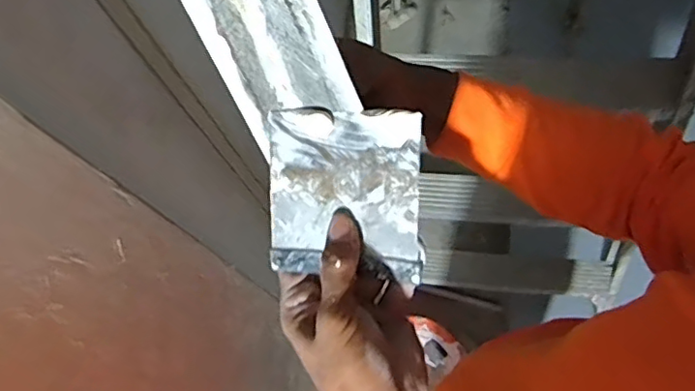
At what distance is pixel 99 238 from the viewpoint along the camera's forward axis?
1.446ft

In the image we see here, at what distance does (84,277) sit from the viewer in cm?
42.3

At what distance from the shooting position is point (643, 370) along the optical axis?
0.917 ft

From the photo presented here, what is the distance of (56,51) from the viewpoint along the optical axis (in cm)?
46.5

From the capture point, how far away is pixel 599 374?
0.987 feet

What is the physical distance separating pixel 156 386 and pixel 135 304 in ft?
0.33

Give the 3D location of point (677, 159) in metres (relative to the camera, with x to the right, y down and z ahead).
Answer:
(0.259, -0.029, 0.456)

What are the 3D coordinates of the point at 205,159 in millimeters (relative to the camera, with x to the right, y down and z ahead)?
(-189, -48, 774)

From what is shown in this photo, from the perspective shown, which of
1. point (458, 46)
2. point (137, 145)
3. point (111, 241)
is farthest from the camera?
point (458, 46)

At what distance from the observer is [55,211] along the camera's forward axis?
0.39m

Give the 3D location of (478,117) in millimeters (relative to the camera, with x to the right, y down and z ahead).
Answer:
(103, -61, 455)

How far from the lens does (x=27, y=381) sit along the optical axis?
0.36m

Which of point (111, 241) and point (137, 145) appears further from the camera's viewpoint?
point (137, 145)

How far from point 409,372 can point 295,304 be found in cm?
8.5

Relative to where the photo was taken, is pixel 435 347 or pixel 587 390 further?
pixel 435 347

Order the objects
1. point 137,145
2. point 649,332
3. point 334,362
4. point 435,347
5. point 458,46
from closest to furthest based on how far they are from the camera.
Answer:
point 649,332 → point 334,362 → point 137,145 → point 435,347 → point 458,46

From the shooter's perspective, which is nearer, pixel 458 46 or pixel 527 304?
pixel 527 304

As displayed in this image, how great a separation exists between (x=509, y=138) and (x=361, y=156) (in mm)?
157

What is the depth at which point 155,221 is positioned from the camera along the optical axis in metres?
0.52

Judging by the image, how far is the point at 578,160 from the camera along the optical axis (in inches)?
18.06

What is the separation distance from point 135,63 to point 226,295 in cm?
28.7

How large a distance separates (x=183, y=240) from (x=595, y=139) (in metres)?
0.39

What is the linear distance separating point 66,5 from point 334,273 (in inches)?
13.00
